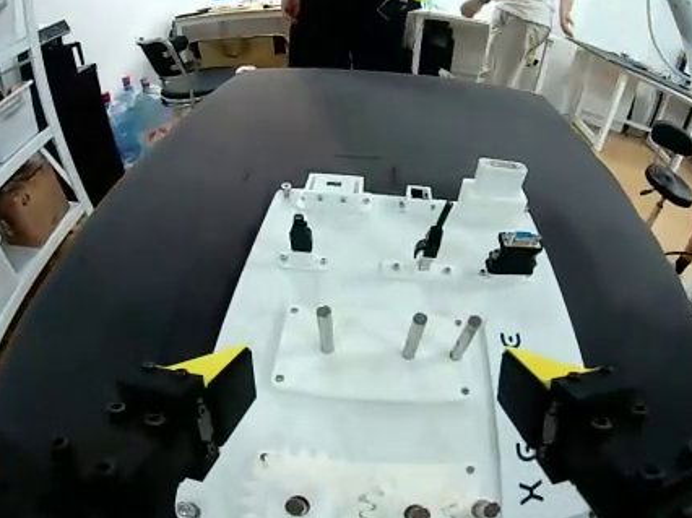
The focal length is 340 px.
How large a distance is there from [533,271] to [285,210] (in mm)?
228

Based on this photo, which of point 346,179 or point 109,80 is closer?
point 346,179

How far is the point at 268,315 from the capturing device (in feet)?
0.76

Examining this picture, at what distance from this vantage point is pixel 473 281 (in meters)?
0.25

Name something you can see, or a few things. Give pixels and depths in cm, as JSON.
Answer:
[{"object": "white gears", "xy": [356, 507], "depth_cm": 13.6}]

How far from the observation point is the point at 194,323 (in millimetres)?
230

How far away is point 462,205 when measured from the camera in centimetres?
29.4

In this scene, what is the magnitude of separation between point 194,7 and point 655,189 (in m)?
3.38

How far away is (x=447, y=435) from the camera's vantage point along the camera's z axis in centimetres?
17.1

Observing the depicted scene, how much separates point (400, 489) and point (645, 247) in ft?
1.20

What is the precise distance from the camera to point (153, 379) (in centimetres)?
7.1

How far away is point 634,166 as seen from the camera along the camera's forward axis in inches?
72.81

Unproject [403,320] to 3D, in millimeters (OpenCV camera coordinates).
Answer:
(38, 41, 223)

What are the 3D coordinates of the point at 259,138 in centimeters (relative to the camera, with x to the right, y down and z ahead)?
(-11.9, -15.9, 43.0)

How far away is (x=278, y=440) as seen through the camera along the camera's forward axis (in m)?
0.17

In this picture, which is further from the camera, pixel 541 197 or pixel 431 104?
pixel 431 104

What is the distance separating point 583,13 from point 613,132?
116.8 cm

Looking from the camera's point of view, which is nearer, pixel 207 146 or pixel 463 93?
pixel 207 146
